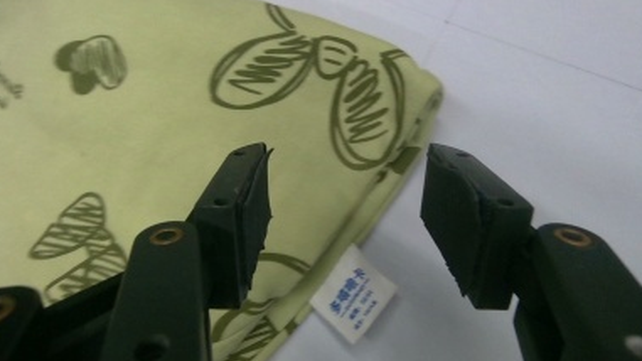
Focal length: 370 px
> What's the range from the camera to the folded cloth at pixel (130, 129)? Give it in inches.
It's 5.8 inches away.
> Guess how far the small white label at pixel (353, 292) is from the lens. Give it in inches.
I'd say 5.2 inches.
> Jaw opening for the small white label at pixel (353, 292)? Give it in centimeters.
It measures about 2.2 centimeters.
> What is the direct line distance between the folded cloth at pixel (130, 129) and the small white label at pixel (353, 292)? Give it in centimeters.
Close to 10.7 centimeters.
